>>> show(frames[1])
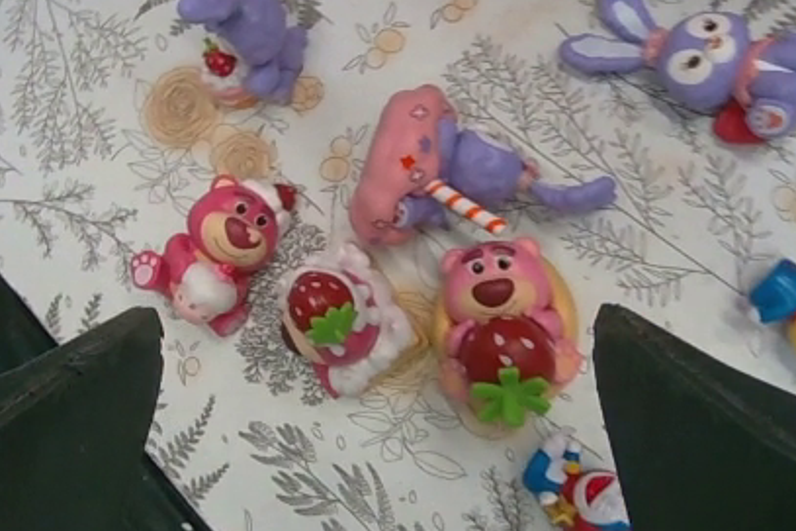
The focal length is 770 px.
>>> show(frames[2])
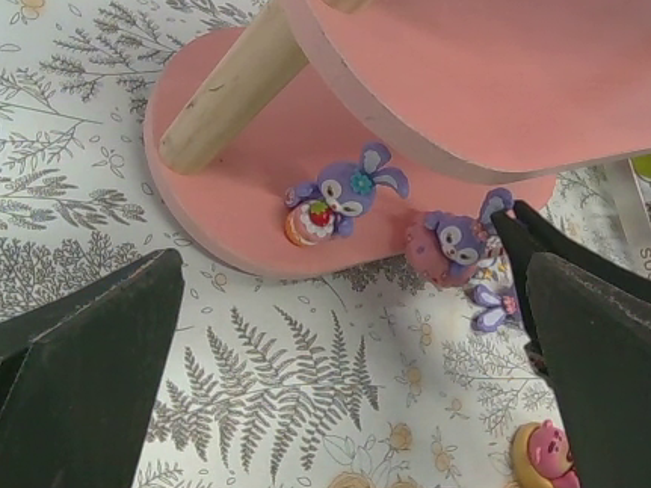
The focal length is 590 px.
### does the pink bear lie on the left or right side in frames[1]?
left

